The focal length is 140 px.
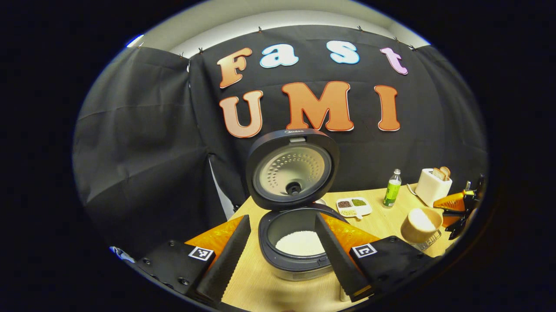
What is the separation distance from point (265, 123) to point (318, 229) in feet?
2.338

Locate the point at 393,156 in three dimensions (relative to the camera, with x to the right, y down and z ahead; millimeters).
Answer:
(650, -13, 581)

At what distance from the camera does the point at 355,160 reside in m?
0.678

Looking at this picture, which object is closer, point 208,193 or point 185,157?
point 185,157

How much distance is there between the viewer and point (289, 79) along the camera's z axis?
640 millimetres

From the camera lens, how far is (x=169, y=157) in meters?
0.620

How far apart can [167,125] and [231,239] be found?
862mm

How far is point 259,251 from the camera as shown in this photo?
37.5cm

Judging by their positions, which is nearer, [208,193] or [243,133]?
[243,133]

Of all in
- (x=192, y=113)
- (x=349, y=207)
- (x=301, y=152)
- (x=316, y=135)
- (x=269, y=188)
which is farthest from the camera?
(x=192, y=113)

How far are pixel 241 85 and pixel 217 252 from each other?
0.905m

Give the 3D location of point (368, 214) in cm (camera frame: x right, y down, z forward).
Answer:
(39.7, 28.0, 46.9)

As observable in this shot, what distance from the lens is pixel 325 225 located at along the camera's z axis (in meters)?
0.111

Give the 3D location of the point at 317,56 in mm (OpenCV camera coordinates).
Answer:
(221, -642, 552)

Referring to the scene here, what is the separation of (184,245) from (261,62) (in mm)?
939

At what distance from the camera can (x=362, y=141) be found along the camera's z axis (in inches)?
24.98

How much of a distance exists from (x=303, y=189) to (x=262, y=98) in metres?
0.613

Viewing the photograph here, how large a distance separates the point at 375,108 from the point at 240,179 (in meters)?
1.100

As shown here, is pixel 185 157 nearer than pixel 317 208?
No

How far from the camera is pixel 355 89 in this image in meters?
0.557

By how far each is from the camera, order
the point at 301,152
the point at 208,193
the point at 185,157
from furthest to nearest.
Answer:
the point at 208,193 → the point at 185,157 → the point at 301,152

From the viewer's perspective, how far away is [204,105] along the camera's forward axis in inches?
33.39

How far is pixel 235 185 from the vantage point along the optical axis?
3.656 feet
